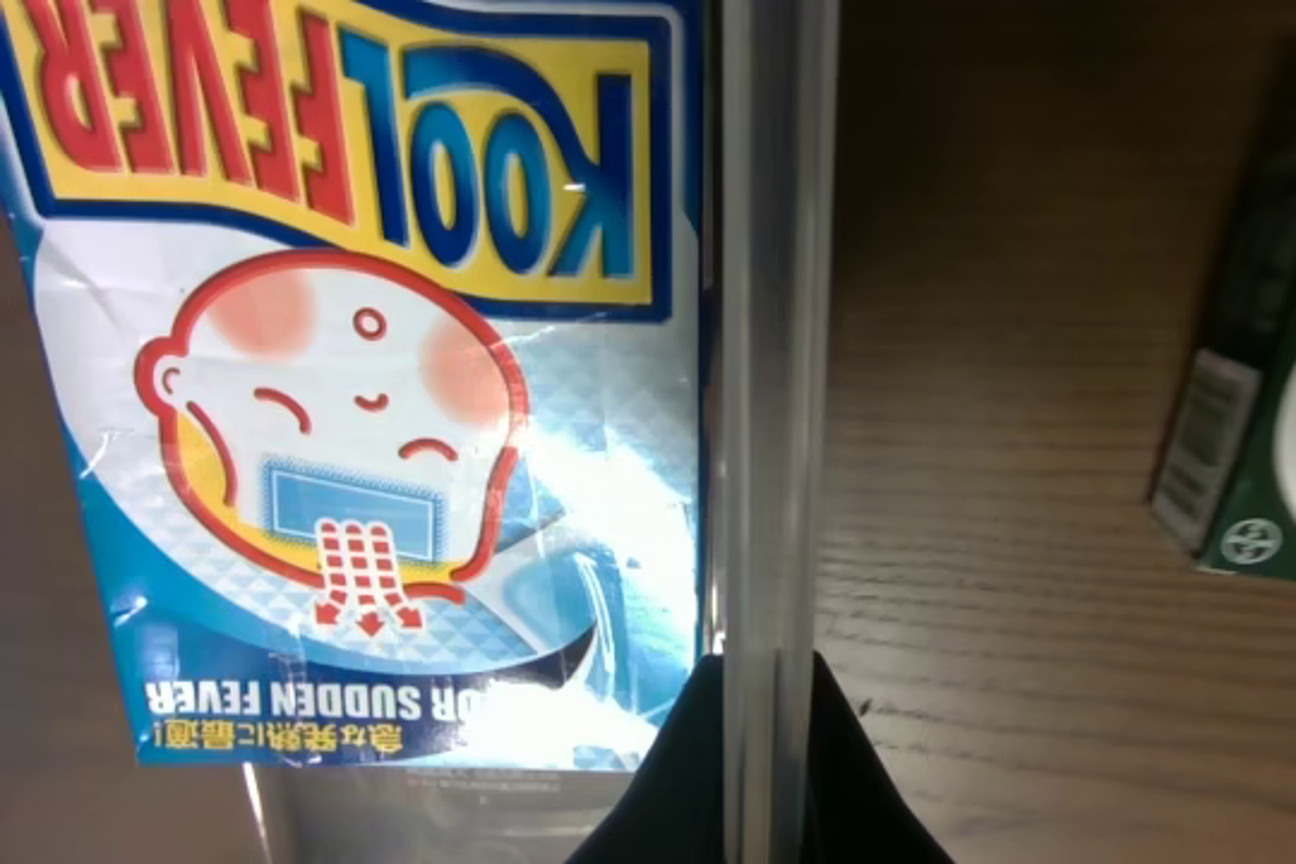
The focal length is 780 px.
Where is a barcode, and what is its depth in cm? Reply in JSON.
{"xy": [1225, 382], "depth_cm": 12.4}
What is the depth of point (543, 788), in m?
0.177
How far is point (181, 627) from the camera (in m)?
0.126
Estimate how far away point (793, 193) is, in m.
0.136
